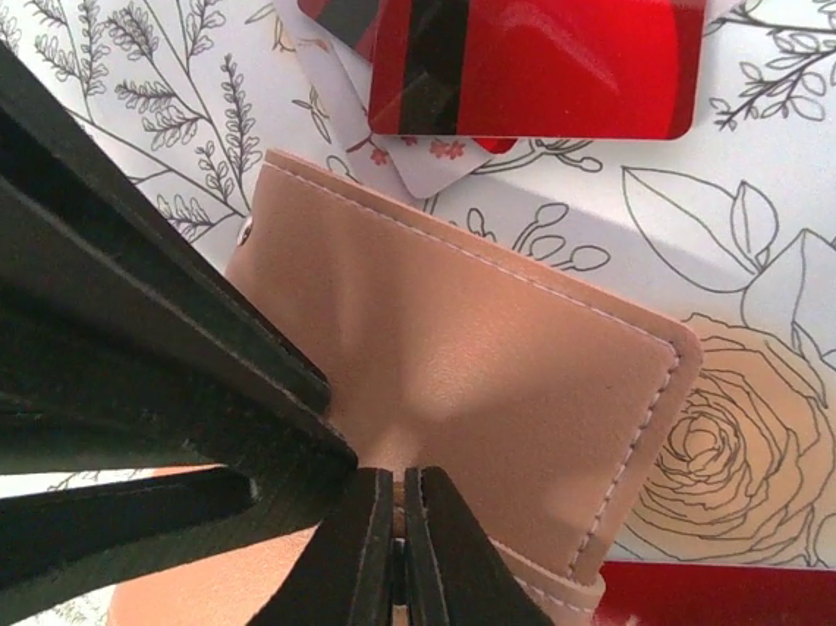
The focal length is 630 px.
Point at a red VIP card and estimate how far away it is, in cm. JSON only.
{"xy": [540, 28], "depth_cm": 10.3}
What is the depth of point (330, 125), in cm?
12.3
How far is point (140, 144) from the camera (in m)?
0.142
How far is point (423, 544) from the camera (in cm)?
7.0
